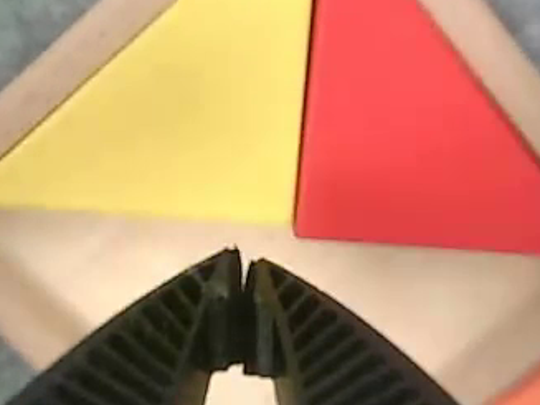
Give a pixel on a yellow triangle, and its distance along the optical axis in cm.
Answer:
[185, 109], 15.0 cm

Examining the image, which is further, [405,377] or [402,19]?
[402,19]

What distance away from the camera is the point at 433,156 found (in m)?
0.154

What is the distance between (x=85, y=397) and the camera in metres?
0.092

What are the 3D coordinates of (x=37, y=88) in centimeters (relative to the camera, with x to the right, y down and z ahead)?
(-4.6, -2.3, 14.8)

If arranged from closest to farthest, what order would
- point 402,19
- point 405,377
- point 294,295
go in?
1. point 405,377
2. point 294,295
3. point 402,19

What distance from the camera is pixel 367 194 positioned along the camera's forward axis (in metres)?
0.156

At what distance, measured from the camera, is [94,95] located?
149 millimetres

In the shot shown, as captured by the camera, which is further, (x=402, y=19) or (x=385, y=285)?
(x=385, y=285)

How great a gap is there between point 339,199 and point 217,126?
1.16 inches

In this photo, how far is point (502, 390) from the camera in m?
0.170

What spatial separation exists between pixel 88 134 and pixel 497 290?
0.313 ft

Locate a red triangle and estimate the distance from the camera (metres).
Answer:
(400,123), 0.151 metres

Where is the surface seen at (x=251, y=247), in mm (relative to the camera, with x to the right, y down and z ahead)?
(-4, 10, 167)

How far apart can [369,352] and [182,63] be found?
7.2 cm

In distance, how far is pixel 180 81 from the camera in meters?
0.149

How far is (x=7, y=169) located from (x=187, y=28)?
0.046 meters

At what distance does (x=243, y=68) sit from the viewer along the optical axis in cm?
14.8

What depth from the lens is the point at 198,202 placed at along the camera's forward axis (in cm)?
15.5
